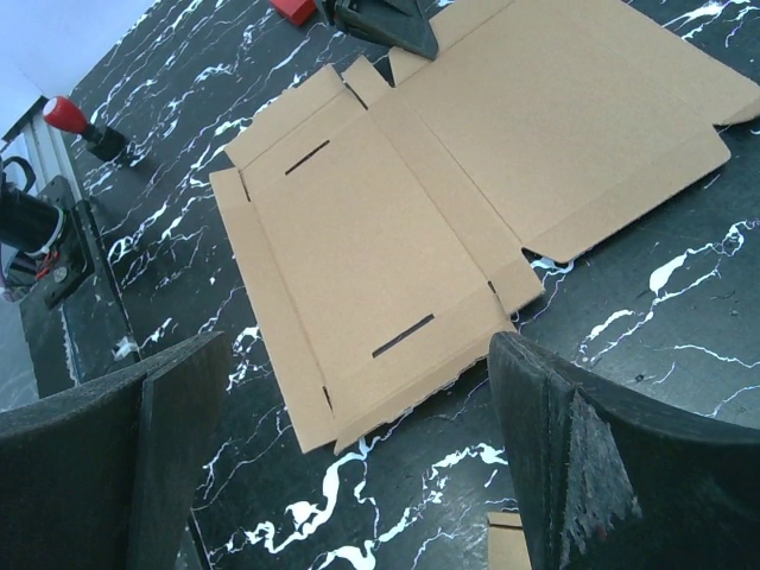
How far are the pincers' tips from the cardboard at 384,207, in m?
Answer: 0.22 m
